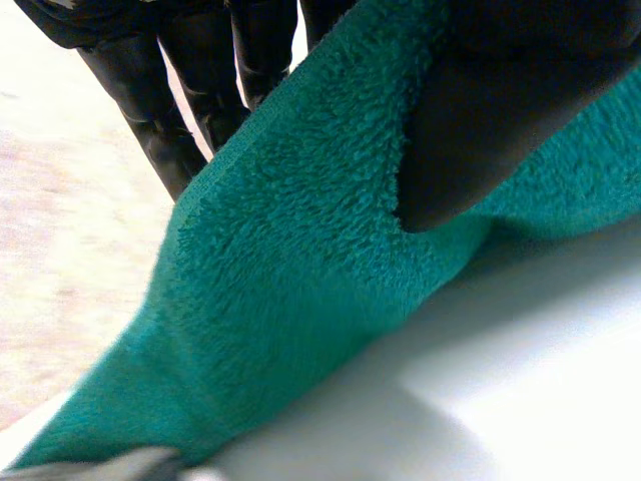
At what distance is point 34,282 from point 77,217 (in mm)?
86

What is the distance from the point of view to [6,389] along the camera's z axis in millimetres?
437

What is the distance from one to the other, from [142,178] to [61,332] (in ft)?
0.681

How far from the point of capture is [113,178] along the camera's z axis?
0.485m

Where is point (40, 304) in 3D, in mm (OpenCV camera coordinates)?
(-325, 70, 450)

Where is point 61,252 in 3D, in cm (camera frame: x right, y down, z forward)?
(-30.7, 1.0, 46.0)

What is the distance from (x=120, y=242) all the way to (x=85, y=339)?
0.124 m

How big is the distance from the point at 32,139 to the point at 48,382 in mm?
281

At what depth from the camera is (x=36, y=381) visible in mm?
450

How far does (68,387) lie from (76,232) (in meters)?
0.184

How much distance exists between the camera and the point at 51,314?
45.6cm

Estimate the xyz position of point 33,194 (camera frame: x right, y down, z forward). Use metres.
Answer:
(-0.330, -0.056, 0.446)

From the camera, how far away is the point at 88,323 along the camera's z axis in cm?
47.4

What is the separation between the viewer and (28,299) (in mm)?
445

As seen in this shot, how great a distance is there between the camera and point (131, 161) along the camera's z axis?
19.49 inches

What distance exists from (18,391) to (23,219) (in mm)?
194

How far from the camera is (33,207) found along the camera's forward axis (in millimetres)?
446

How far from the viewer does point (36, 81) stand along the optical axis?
44.6 centimetres
